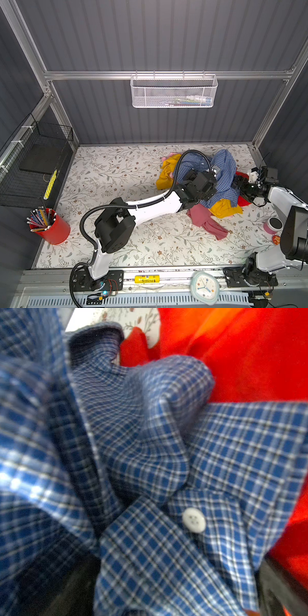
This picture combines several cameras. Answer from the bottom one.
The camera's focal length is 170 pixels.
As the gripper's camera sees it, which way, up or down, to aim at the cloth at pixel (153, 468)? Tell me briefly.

It's up.

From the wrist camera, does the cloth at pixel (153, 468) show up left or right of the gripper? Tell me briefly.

Left, that's it.

